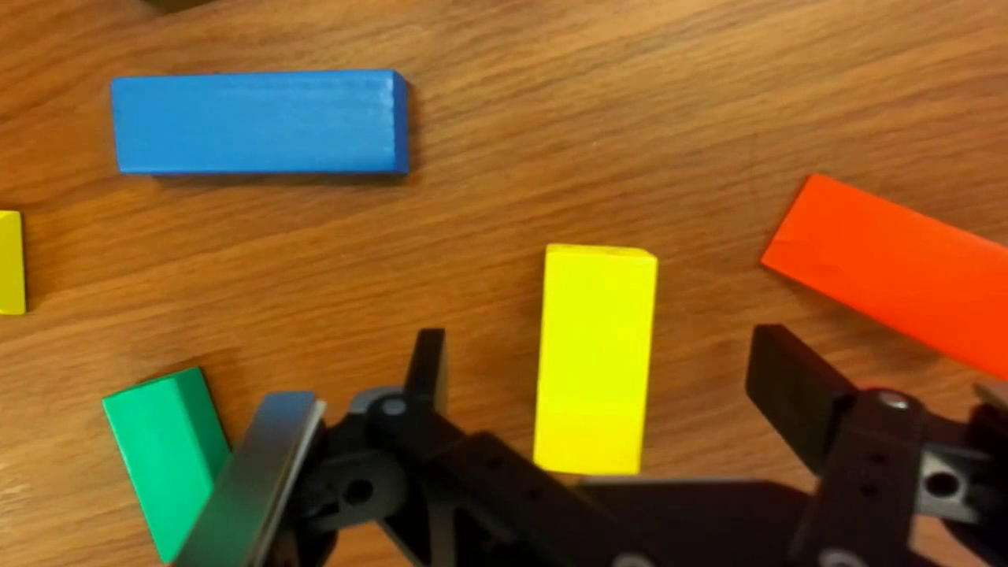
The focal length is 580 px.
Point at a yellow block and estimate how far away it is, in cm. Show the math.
Position in the image: (600, 276)
Opposite edges: (540, 356), (648, 364)
Apparent size = √((648 − 540)² + (364 − 356)²) = 108 px
Physical size ≈ 2.8 cm
Distance from the camera = focal length × physical size ÷ apparent size = 580 × 2.8 ÷ 108 = 15.0 cm
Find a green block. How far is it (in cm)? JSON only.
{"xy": [162, 416], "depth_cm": 18.3}
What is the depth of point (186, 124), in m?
0.172
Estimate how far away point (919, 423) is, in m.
0.115
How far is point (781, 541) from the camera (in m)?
0.085
